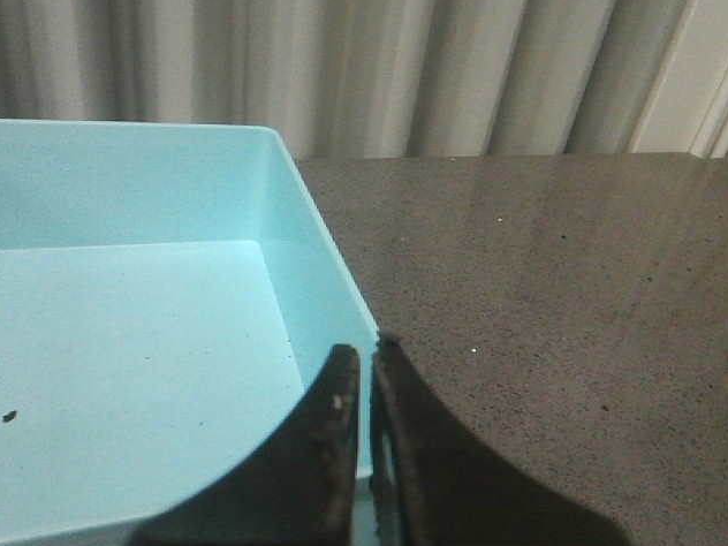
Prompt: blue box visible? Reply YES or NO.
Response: YES

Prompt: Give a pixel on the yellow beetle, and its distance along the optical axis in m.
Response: No yellow beetle in this image

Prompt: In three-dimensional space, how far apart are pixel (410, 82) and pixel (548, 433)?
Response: 0.426 m

